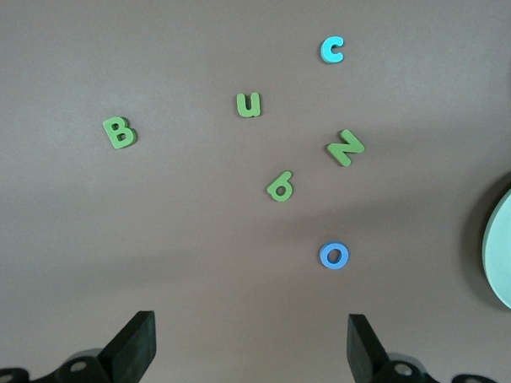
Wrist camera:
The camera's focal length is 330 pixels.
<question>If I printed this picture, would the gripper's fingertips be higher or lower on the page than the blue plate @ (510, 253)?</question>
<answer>lower</answer>
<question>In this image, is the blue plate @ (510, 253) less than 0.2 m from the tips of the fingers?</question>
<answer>no</answer>
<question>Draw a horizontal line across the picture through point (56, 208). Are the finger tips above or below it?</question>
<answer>below</answer>
